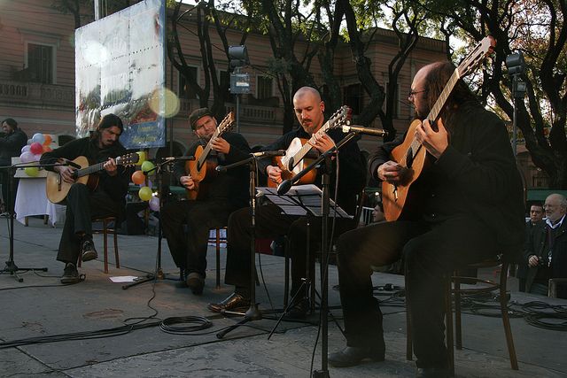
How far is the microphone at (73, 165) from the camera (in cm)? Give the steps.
Edges: (66, 162), (82, 167)
Real span parallel to the image plane ≈ 16.4 cm
Span in the image = sqrt((82 - 66)^2 + (167 - 162)^2) = 17 px
Focal length ≈ 630 px
Distance = focal length * real span / span in the image = 630 * 16.4 / 17 = 607.8 cm
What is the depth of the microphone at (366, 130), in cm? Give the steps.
Edges: (341, 128), (386, 133)
Real span parallel to the image plane ≈ 24.9 cm
Span in the image = sqrt((386 - 341)^2 + (133 - 128)^2) = 45 px
Distance = focal length * real span / span in the image = 630 * 24.9 / 45 = 348.6 cm
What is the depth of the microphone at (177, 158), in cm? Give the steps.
Edges: (161, 158), (194, 157)
Real span parallel to the image plane ≈ 29.5 cm
Span in the image = sqrt((194 - 161)^2 + (158 - 157)^2) = 33 px
Distance = focal length * real span / span in the image = 630 * 29.5 / 33 = 563.2 cm
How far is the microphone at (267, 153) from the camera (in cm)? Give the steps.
Edges: (251, 155), (285, 151)
Real span parallel to the image plane ≈ 23.9 cm
Span in the image = sqrt((285 - 251)^2 + (155 - 151)^2) = 34 px
Distance = focal length * real span / span in the image = 630 * 23.9 / 34 = 442.9 cm
